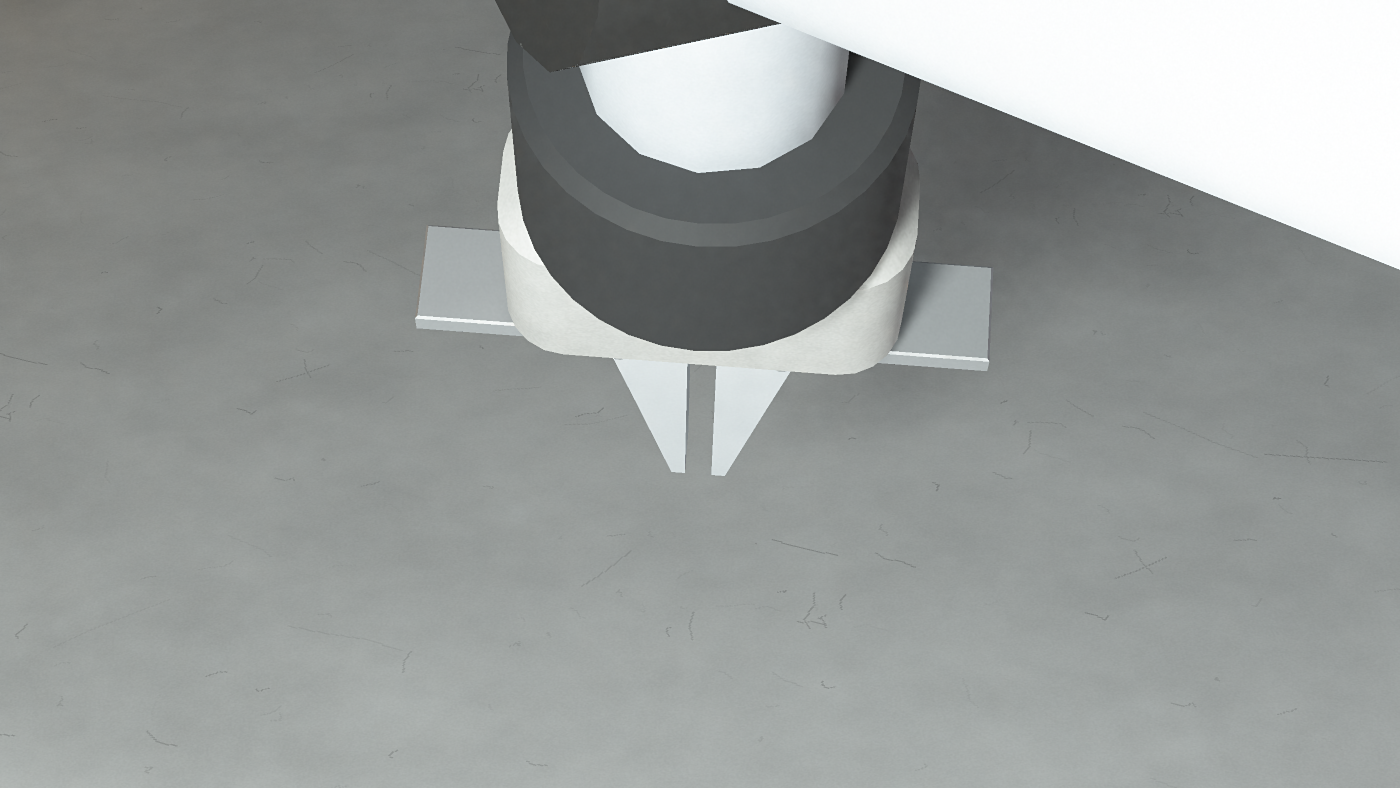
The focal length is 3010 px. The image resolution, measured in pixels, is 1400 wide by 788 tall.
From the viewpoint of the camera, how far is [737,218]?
52.4 centimetres

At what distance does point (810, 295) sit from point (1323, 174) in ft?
0.74

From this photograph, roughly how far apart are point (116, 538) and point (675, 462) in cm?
30.9

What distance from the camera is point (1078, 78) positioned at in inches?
14.58

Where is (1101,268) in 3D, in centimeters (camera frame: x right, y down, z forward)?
(14.7, -4.6, 109.8)

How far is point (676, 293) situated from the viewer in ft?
1.79

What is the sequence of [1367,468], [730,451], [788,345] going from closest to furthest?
[788,345] → [730,451] → [1367,468]

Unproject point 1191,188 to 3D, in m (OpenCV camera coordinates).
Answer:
(0.189, -0.079, 1.155)

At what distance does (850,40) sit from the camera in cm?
42.4

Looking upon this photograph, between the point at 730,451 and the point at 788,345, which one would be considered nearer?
the point at 788,345

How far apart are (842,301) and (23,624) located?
1.395 feet

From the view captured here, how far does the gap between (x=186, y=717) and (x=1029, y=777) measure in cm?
24.3

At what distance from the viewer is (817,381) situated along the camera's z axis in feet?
3.38

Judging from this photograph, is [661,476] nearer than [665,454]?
No

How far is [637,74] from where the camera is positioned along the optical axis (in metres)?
0.50

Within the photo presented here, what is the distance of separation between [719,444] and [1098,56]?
338 millimetres

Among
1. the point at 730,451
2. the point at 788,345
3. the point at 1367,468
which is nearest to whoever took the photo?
the point at 788,345

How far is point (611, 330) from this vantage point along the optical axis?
60.7 cm

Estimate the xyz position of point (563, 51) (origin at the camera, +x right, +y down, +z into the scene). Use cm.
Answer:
(-2.1, -5.3, 46.2)

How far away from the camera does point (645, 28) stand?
17.86 inches

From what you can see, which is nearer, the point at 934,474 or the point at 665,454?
the point at 665,454

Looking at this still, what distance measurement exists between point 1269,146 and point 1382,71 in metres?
0.02

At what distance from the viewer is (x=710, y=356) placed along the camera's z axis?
615 millimetres
